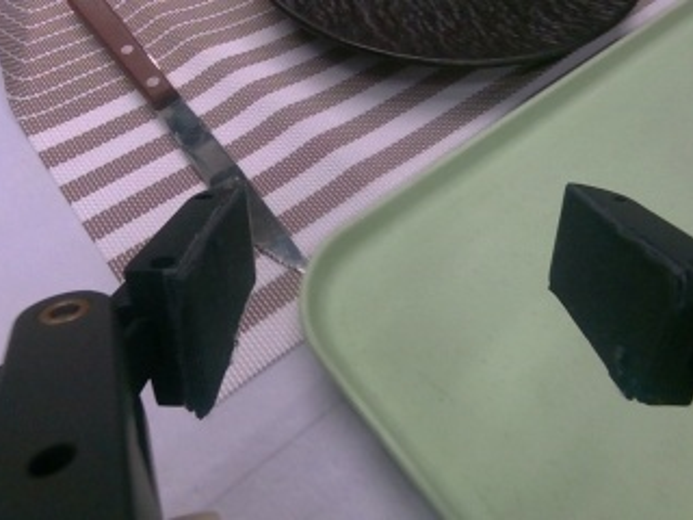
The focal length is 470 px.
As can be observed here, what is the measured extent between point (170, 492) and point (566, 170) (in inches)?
7.09

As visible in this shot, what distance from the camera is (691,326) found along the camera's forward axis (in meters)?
0.073

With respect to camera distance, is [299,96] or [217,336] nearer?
[217,336]

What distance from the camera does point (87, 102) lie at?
0.725ft

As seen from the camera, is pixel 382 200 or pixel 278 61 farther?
pixel 278 61

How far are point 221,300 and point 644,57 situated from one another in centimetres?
22.6

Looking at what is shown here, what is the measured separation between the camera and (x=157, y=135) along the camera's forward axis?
210 millimetres

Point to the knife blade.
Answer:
(224, 176)

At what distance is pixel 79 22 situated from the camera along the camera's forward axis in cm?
24.9

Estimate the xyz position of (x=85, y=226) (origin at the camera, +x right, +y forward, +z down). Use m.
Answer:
(-0.100, 0.187, -0.013)

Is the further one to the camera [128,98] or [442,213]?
[128,98]

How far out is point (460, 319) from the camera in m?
0.158

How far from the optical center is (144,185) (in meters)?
0.196

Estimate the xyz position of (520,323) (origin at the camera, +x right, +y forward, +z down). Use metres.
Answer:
(0.059, 0.155, 0.022)

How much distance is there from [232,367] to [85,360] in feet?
0.312

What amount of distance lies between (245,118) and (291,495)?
0.502 feet

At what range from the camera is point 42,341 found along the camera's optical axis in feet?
0.224

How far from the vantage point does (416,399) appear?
0.147m
